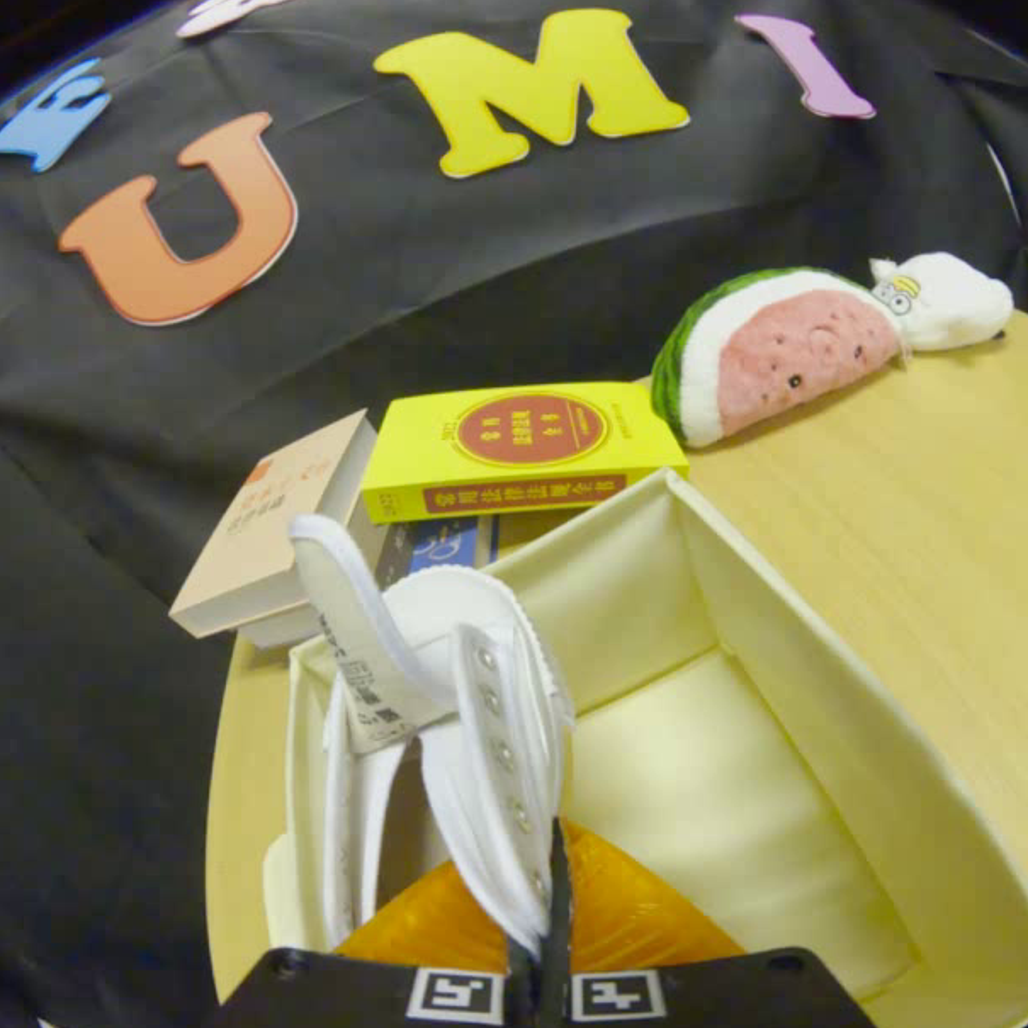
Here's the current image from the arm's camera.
If the watermelon-slice plush at pixel (785, 335) got shoved away from the small white plush at pixel (952, 306), would it move to the right from the camera's view? Answer: no
Scanning the image column by column from right to left, which do you reach first, the yellow book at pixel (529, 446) or the watermelon-slice plush at pixel (785, 335)? Answer: the watermelon-slice plush
Which way should the small white plush at pixel (952, 306) slide to get farther from the centre of the photo, right or left? Answer: right
